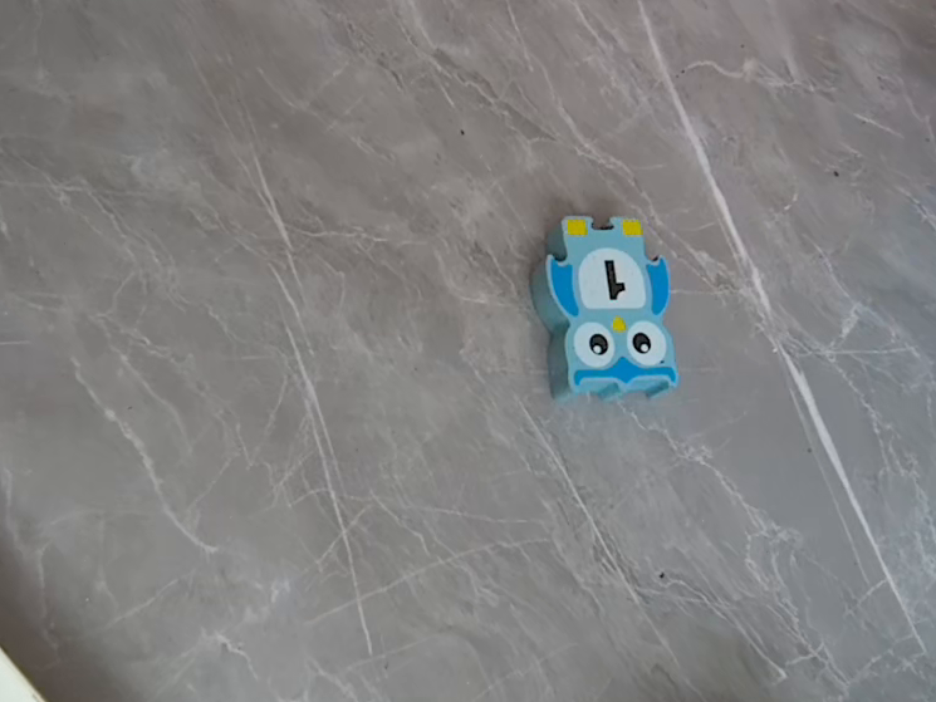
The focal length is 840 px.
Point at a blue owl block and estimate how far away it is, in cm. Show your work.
Pixel: (601, 293)
Edges: (594, 222), (610, 397)
Span in the image = √((610 − 594)² + (397 − 222)²) = 176 px
Actual span ≈ 6.8 cm
Depth = focal length × actual span ÷ span in the image = 840 × 6.8 ÷ 176 = 32.5 cm
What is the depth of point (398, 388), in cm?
33.2
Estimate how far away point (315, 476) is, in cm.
31.6
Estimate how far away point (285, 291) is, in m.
0.331
